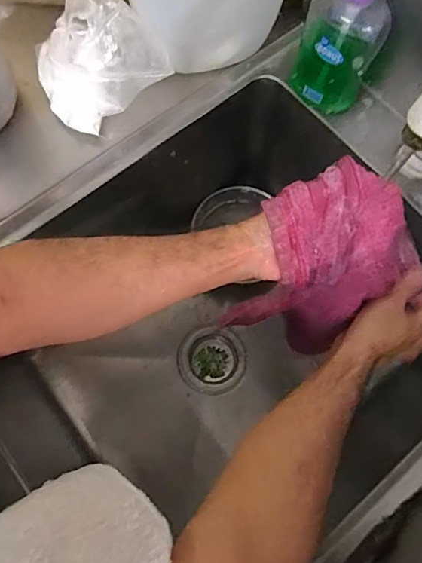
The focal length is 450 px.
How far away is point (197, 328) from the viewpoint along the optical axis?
2.595 feet

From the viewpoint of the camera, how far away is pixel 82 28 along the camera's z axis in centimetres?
52.3

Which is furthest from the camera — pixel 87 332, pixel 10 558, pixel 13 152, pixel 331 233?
pixel 13 152

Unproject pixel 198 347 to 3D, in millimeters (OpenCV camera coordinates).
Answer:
(-23, 117, 806)

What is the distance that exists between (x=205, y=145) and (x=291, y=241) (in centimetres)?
27.7

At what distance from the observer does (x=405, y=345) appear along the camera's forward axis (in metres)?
0.47

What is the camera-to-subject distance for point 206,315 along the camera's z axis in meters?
0.80

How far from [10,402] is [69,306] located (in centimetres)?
43.2

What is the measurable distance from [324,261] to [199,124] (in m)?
0.26

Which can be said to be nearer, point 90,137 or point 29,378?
point 90,137

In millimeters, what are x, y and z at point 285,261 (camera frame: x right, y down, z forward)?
(67, -18, 411)

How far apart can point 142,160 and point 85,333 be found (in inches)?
10.07

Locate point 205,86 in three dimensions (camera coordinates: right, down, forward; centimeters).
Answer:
(-0.7, -24.6, 56.4)

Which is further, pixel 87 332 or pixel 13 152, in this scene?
pixel 13 152

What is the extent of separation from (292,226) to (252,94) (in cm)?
27.6

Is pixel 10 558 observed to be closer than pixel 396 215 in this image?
Yes

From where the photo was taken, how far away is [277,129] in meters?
0.67

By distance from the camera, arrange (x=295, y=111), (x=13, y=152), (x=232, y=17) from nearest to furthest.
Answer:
(x=232, y=17)
(x=13, y=152)
(x=295, y=111)

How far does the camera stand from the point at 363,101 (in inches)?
22.59

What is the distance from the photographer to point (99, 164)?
52.4 cm

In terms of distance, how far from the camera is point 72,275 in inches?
13.45

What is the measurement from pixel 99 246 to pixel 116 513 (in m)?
0.19

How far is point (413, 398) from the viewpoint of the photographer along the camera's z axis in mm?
658
